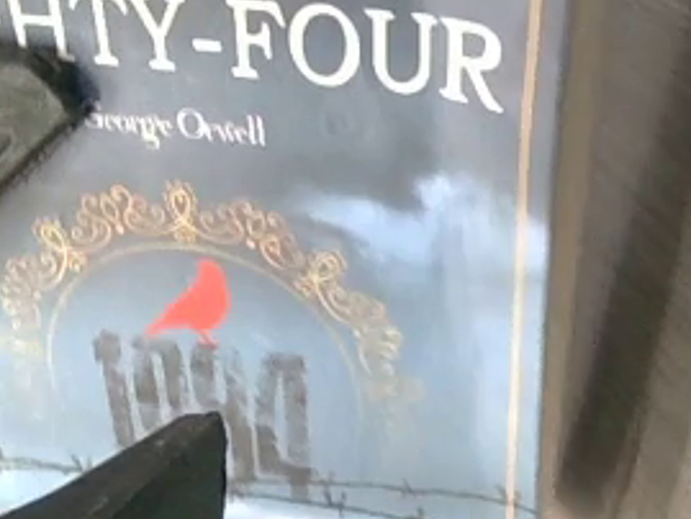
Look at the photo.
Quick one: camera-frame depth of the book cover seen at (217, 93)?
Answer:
18.1 centimetres
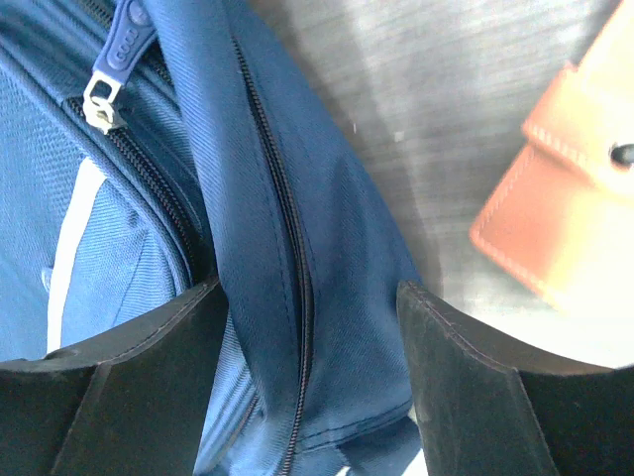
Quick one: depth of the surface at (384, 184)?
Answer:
17.1 centimetres
